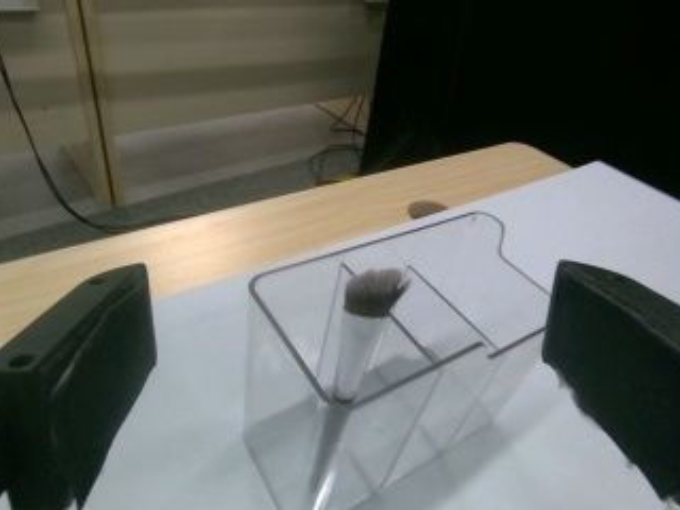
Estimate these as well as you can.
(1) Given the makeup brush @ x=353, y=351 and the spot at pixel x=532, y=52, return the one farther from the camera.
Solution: The spot at pixel x=532, y=52.
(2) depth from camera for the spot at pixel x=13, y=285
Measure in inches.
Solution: About 11.5 inches.
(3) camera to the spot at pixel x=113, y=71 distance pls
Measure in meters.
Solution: About 1.148 meters.
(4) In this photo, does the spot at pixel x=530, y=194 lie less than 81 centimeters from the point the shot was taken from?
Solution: Yes.
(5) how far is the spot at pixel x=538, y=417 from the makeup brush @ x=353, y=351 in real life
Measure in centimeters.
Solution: About 19.7 centimeters.
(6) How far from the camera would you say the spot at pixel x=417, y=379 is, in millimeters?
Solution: About 144 millimeters.
